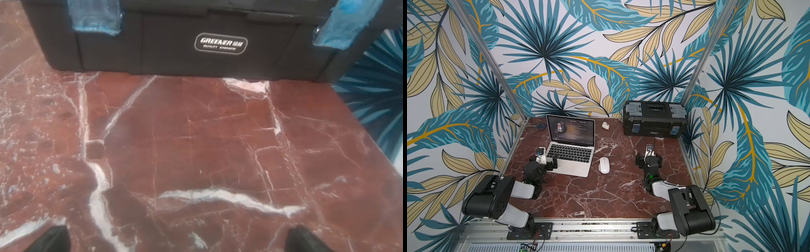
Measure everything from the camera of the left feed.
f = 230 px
Distance of the surface at <213, 194> from the lens?
roughly 214 mm
Now determine: the surface at <300, 206> or the surface at <33, 210>, which is farther from the camera?
the surface at <300, 206>
How far back from the lens is the surface at <240, 60>?
roughly 284 mm
the depth at the surface at <206, 234>?
roughly 194 mm
Work out how far the surface at <177, 125> is from the camera's viewpoint.
roughly 250 mm
For this image, is the surface at <346, 94> less than 300 mm away from the camera? Yes or no?
no
Distance between the surface at <240, 60> and the surface at <177, 125> please
roughly 109 mm
